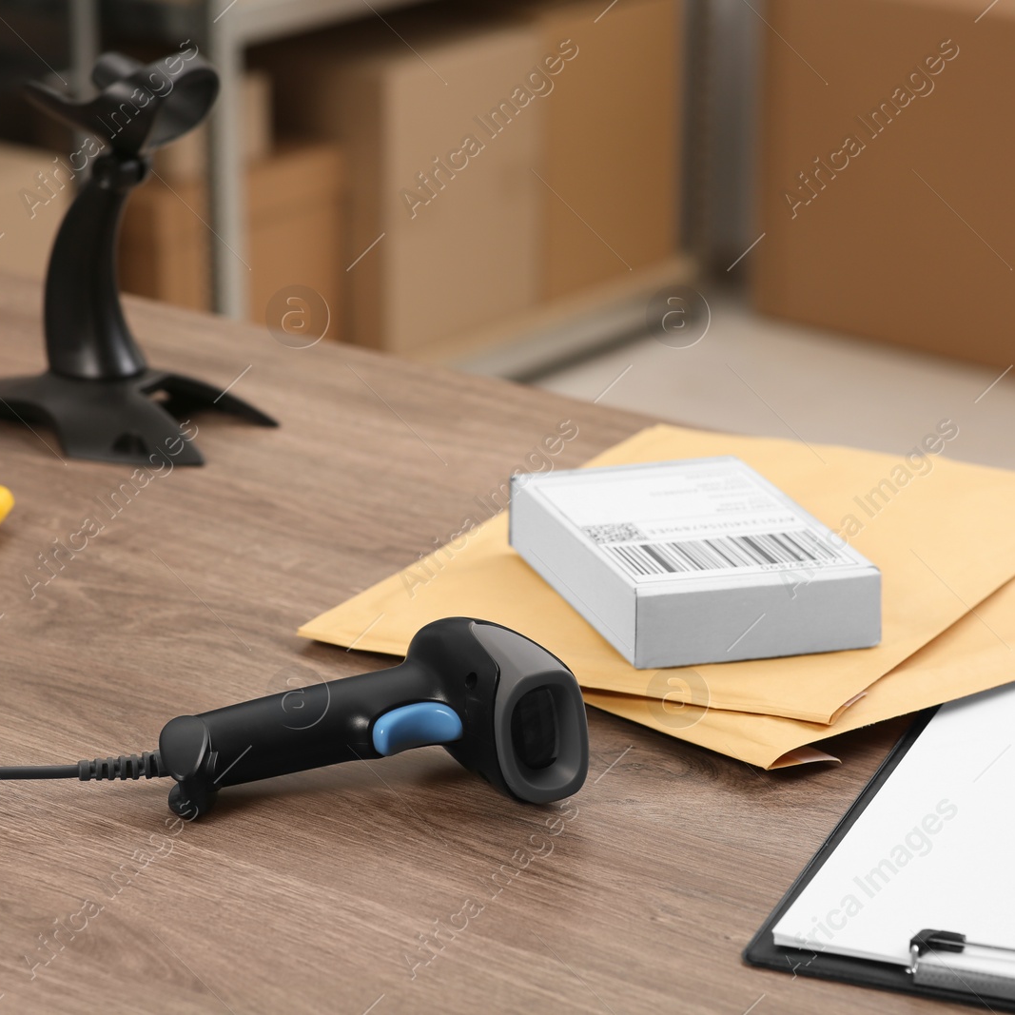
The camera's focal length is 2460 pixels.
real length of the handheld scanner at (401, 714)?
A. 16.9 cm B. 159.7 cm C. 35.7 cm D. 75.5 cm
A
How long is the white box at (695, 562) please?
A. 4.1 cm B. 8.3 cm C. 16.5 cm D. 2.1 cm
C
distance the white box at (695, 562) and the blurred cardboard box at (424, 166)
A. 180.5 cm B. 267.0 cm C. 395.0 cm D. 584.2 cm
A
